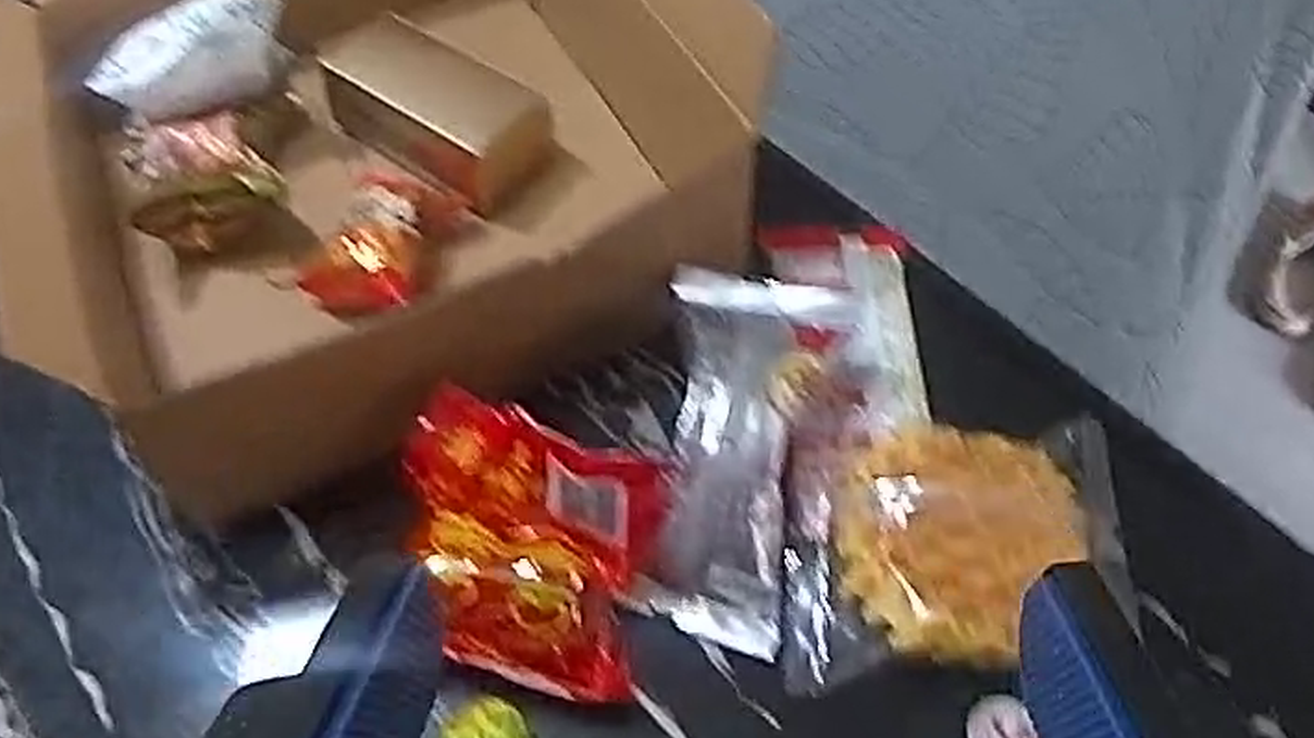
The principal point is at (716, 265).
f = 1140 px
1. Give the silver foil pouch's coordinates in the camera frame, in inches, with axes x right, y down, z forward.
(0.2, 2.7, 14.1)
